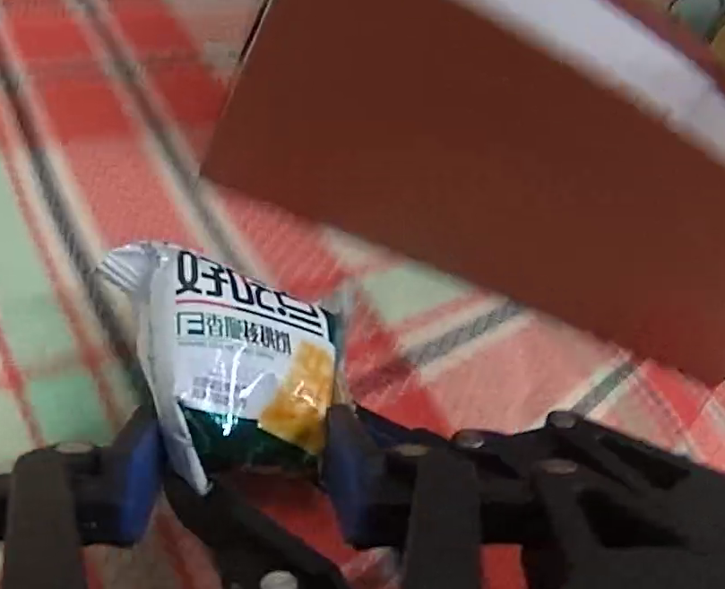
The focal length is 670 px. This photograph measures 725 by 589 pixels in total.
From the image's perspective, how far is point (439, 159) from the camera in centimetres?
20.5

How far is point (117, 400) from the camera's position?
0.153 m

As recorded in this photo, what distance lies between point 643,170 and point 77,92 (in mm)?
194

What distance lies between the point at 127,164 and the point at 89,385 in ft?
0.272

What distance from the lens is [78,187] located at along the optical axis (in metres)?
0.187

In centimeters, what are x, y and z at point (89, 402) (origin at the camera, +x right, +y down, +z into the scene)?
(-6.5, 2.6, 14.9)

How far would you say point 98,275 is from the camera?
0.563 feet

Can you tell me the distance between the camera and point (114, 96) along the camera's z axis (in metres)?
0.218

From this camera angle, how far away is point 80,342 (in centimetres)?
15.7

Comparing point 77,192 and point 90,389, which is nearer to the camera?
point 90,389

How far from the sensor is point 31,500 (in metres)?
0.077

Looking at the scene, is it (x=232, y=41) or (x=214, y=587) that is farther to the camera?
(x=232, y=41)

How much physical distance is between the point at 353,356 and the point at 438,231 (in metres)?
0.058

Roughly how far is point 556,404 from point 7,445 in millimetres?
173

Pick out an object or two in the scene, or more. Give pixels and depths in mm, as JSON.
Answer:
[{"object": "silver-green foil snack packet", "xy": [243, 361], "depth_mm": 132}]

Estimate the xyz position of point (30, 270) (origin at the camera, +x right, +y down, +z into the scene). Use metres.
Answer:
(-0.088, -0.006, 0.162)

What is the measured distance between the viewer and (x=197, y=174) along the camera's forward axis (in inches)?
8.47

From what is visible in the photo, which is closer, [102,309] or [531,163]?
[102,309]
